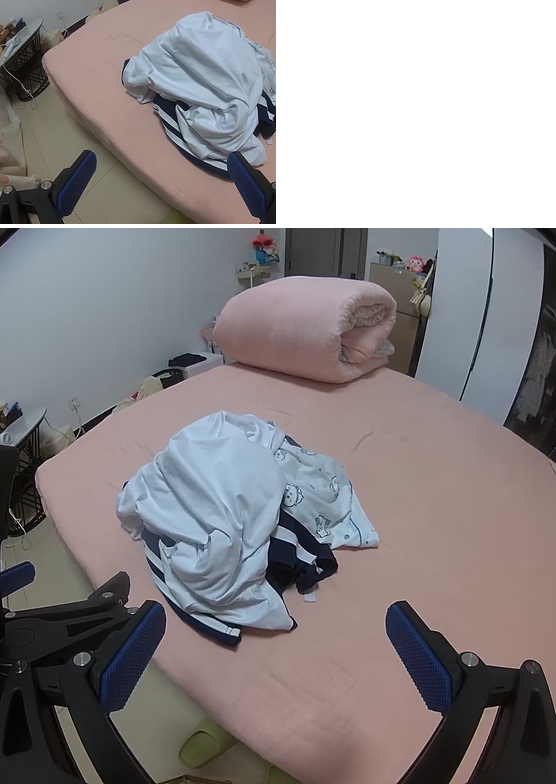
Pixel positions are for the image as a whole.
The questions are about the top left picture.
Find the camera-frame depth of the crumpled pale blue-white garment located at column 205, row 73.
24.9cm
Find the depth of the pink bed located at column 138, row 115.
35.6cm
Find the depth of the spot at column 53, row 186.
7.2cm
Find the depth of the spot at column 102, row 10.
144.6cm
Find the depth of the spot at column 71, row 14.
135.5cm
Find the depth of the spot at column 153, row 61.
32.7cm
